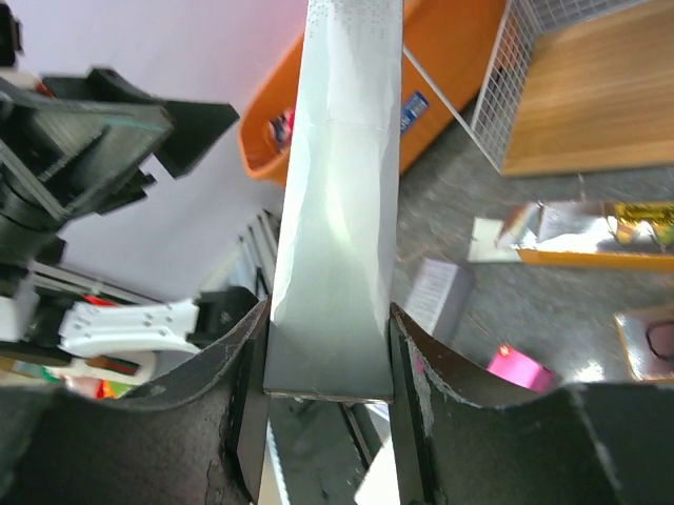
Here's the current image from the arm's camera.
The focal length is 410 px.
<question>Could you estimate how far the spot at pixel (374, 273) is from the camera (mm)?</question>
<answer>129 mm</answer>
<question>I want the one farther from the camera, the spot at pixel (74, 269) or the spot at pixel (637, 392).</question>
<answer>The spot at pixel (74, 269)</answer>
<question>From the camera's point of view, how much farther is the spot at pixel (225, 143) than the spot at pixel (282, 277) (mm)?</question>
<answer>578 mm</answer>
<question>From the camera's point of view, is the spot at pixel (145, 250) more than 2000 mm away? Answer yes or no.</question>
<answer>No</answer>
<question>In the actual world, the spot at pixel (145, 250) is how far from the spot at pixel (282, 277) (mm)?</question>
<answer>740 mm</answer>
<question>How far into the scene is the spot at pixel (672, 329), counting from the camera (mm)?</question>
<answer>272 mm</answer>
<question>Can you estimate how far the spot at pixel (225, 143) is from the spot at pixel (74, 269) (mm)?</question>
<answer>371 mm</answer>
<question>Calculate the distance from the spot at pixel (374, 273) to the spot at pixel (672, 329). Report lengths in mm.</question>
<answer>261 mm</answer>
